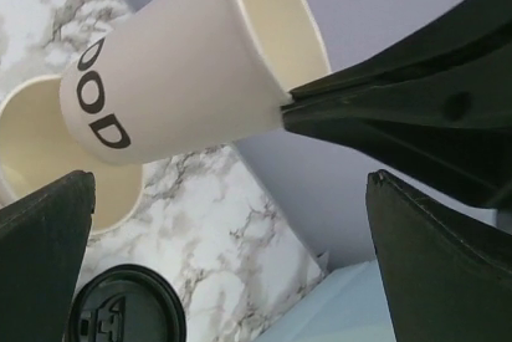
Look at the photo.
side-to-side offset of the round black plastic lid from fingertips
Measure in inches. 3.4 inches to the left
How much farther forward along the approach axis is the round black plastic lid than the fingertips in inches? 1.4 inches
